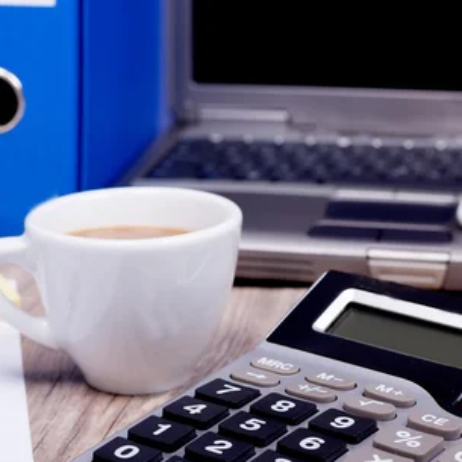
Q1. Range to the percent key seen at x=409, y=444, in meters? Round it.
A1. 0.61

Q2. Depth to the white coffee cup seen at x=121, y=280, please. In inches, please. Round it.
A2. 26

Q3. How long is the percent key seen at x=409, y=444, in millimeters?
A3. 22

